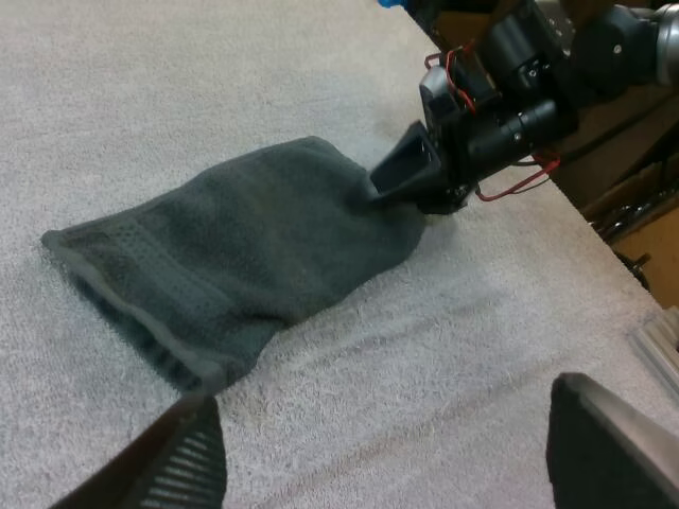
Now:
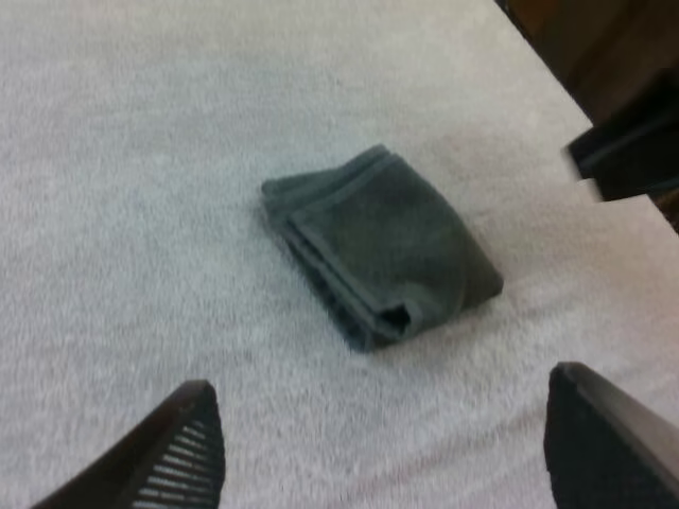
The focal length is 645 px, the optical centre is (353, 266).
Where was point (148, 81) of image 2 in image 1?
[76, 104]
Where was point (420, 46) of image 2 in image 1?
[346, 66]
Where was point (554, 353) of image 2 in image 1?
[485, 346]
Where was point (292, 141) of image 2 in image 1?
[222, 157]
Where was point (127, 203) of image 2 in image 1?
[57, 220]
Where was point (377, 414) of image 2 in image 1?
[314, 411]
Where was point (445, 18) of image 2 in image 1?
[369, 41]
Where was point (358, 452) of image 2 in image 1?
[296, 449]
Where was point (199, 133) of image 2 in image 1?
[129, 152]
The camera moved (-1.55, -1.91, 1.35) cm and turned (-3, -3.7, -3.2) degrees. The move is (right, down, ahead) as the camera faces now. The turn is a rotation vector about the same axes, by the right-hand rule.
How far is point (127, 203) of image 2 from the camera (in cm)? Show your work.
Same point in image 1: (57, 220)
Lens distortion: small
Corrected for the turn = (57, 220) rotated by (3, 3.7, 3.2) degrees = (108, 173)
Parallax in y = 173 − 203 = -30 px
Pixels from centre = 173 − 266 = -93 px
Depth = (focal length × move down − pixels from centre × move ahead) ÷ parallax = (645 × (-1.91) − (-93) × 1.35) ÷ (-30) = (-1231.95 − (-125.55)) ÷ (-30) = -1106.4 ÷ (-30) = 36.9 cm
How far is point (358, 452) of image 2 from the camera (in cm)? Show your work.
Same point in image 1: (296, 449)
Lens distortion: small
Corrected for the turn = (296, 449) rotated by (3, 3.7, 3.2) degrees = (329, 410)
Parallax in y = 410 − 452 = -42 px
Pixels from centre = 410 − 266 = 144 px
Depth = (focal length × move down − pixels from centre × move ahead) ÷ parallax = (645 × (-1.91) − 144 × 1.35) ÷ (-42) = (-1231.95 − 194.4) ÷ (-42) = -1426.35 ÷ (-42) = 34.0 cm
